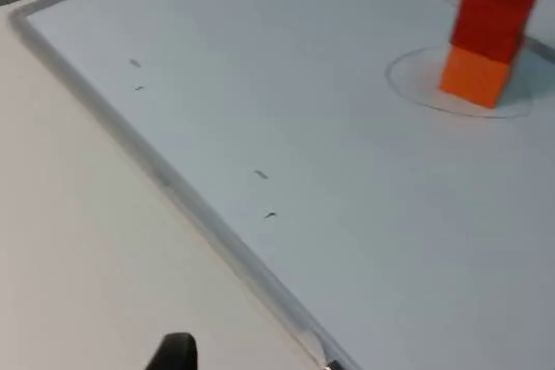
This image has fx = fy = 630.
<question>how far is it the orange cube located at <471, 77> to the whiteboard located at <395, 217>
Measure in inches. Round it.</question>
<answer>6 inches</answer>
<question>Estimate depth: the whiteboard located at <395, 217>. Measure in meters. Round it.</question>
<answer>0.49 meters</answer>
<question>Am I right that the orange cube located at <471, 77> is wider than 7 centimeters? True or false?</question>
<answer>false</answer>
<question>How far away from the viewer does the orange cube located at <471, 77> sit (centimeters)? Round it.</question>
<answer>56 centimeters</answer>
